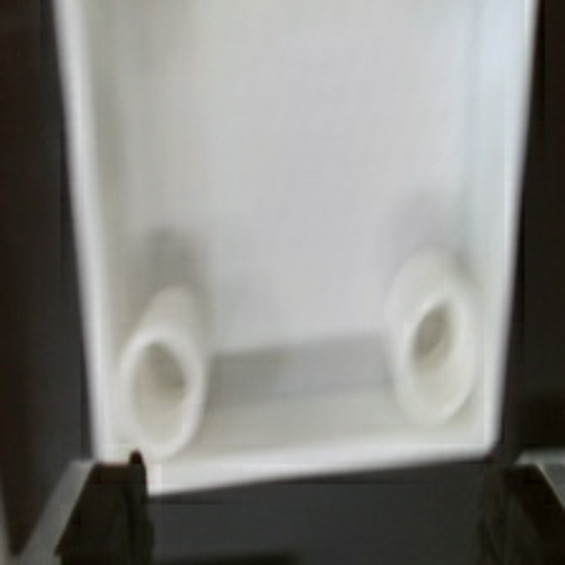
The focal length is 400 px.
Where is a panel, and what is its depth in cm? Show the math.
Pixel: (303, 203)
Edge pixels: (79, 247), (513, 247)
Apparent size = 513 - 79 = 434 px
Actual size: about 19.8 cm
Depth = focal length * actual size / apparent size = 400 * 19.8 / 434 = 18.2 cm
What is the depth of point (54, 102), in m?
0.17
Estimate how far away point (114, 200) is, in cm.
17.3
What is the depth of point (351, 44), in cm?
17.4
